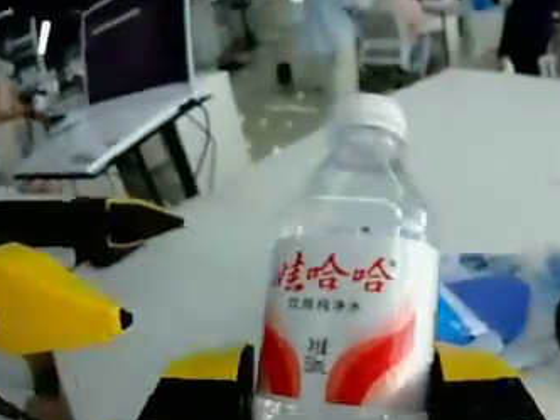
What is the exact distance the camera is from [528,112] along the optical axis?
1.844 ft

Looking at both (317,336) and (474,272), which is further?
(474,272)

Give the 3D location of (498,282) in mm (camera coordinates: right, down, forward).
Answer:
(176, 62, 250)

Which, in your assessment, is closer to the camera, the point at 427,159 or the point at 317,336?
the point at 317,336

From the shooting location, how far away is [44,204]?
0.16 metres

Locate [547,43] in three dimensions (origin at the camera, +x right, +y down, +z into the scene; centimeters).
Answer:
(174.9, -112.8, 171.1)

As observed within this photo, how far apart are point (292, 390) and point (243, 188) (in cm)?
47.3

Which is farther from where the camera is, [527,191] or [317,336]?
[527,191]

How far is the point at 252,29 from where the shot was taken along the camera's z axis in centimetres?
455.4

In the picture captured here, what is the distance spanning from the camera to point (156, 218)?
0.21 meters

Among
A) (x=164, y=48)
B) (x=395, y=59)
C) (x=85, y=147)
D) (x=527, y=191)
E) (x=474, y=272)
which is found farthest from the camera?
(x=395, y=59)

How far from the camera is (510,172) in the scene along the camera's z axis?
402 millimetres

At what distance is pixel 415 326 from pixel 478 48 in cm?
444.0

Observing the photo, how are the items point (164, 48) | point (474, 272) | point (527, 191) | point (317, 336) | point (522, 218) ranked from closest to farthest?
1. point (317, 336)
2. point (474, 272)
3. point (522, 218)
4. point (527, 191)
5. point (164, 48)

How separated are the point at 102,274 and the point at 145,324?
0.14m

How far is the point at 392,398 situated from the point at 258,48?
16.846 feet

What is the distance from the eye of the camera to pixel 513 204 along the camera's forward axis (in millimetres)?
344

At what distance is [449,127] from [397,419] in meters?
0.60

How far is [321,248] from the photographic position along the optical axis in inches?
3.76

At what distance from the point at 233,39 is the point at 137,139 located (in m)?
4.81

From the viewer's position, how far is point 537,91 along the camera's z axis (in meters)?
0.66

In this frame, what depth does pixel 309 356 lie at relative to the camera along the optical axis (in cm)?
8.6

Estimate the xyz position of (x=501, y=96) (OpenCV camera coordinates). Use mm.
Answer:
(495, -257, 670)
